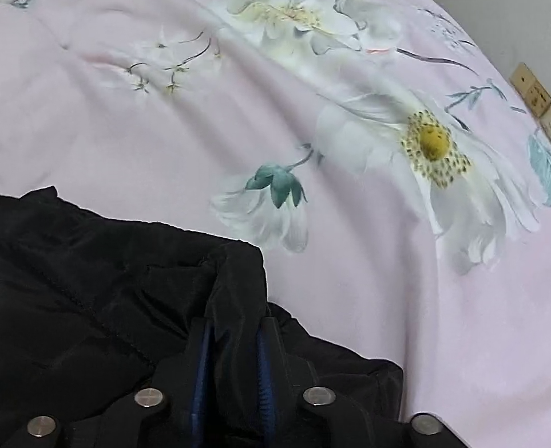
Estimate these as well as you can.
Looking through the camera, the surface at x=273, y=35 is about 28.1 cm away.
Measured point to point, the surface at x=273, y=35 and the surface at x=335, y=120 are 12.0 cm apart.
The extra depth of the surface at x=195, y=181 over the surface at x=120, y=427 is 16.0 cm.
